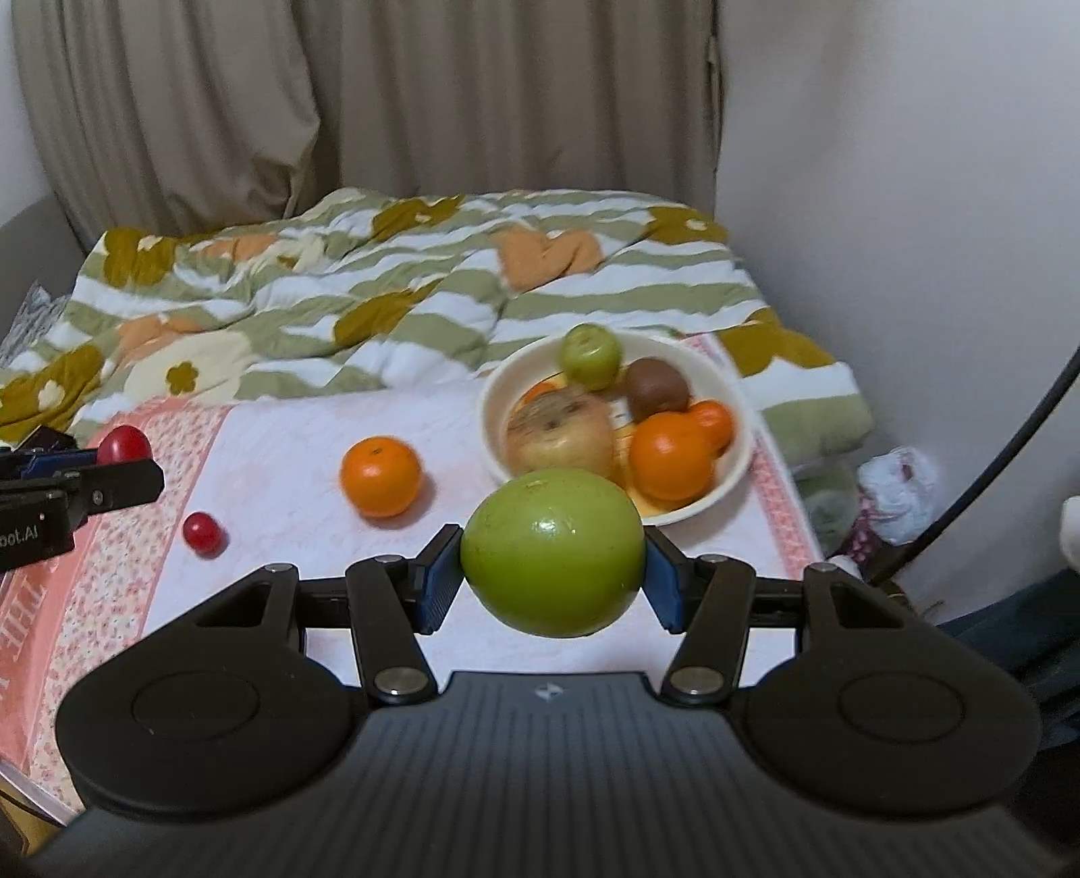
Seen from the camera, in which direction would pushing the orange seen at (380, 467) sideways first bring it nearer to the kiwi seen at (654, 385): left or right?
Right
For someone facing the camera, would it be right to tell them the kiwi seen at (654, 385) is on their right compared to the orange seen at (380, 467)?
No
Suppose a sound pulse were emitted from the camera. Which would it hit sooner, the kiwi seen at (654, 385) or the green apple seen at (553, 550)?
The green apple
